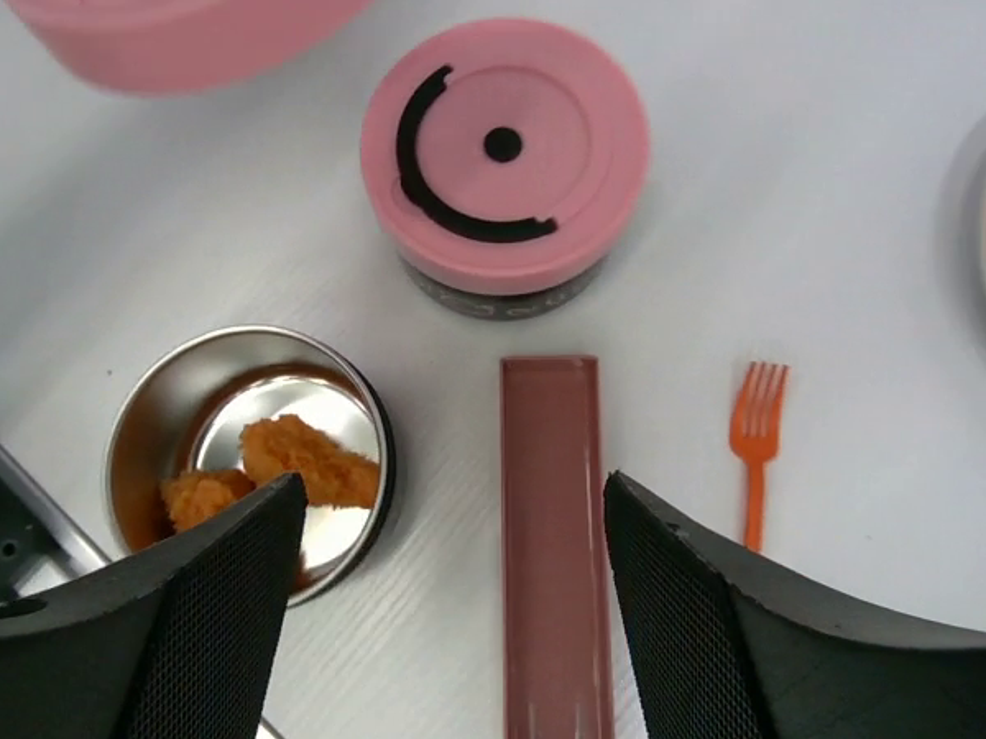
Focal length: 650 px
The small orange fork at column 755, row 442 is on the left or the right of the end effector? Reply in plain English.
I'm going with right.

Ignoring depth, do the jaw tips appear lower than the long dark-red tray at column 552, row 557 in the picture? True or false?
False.

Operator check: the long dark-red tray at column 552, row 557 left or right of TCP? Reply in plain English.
Pretty sure it's right.

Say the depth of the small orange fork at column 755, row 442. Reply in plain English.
Approximately 309 millimetres.

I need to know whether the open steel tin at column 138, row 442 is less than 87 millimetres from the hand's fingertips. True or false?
false

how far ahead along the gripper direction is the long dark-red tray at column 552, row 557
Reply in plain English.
56 millimetres more.

